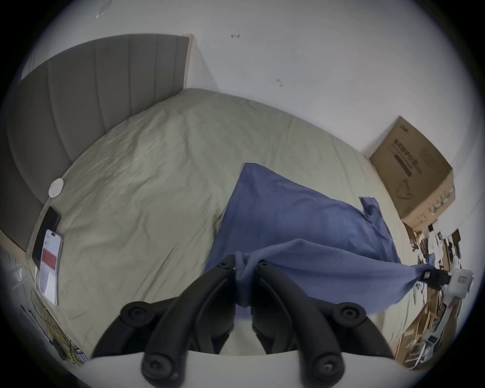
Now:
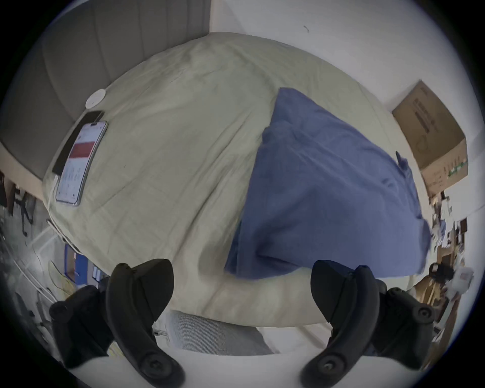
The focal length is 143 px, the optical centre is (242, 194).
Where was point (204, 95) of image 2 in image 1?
[128, 230]
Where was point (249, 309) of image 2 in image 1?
out of view
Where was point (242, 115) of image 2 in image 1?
[158, 267]
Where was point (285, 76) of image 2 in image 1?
[230, 174]
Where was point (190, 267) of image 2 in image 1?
out of view
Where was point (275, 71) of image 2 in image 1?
[220, 167]
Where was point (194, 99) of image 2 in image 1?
[120, 236]
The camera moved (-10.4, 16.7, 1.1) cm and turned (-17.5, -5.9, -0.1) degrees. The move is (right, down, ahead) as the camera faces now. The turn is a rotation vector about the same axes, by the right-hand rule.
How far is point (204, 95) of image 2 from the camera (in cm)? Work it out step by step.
Match in image 1: (128, 230)
Lens distortion: too large to triangulate
Estimated depth ≈ 20.1 cm
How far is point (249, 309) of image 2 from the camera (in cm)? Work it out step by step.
Match in image 1: out of view, so can't triangulate
Estimated depth ≈ 12.2 cm
